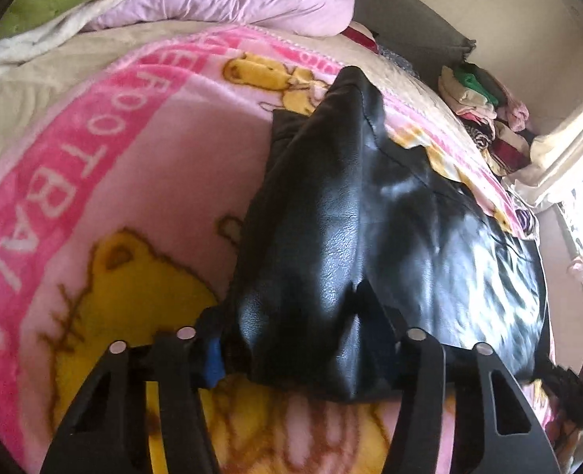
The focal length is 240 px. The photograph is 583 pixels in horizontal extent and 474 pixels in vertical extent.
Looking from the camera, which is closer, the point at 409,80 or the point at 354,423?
the point at 354,423

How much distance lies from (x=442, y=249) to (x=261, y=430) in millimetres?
173

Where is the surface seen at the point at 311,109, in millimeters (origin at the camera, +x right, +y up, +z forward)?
(24, 160, 277)

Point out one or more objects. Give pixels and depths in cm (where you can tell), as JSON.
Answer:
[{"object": "black leather-look garment", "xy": [359, 229]}, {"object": "pink bear-print blanket", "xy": [115, 197], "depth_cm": 12.2}]

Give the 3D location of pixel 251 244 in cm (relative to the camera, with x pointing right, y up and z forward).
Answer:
(-1.8, -0.3, 10.8)

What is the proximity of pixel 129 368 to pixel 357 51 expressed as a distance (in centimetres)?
125.6

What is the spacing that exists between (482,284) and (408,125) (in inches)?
14.07

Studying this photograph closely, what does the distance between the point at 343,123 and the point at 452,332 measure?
0.529 ft

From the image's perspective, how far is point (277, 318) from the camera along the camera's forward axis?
9.6cm

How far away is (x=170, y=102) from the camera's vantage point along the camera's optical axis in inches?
7.05

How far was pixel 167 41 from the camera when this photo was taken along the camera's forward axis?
0.247 meters

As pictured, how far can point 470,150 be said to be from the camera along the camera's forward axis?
0.723 m

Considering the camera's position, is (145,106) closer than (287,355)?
No

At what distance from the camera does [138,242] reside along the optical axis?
0.384 feet

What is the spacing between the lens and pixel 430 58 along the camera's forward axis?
1.229 metres

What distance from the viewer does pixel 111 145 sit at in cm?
13.6

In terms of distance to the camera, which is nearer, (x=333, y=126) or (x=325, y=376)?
(x=325, y=376)

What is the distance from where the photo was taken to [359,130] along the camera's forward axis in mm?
145
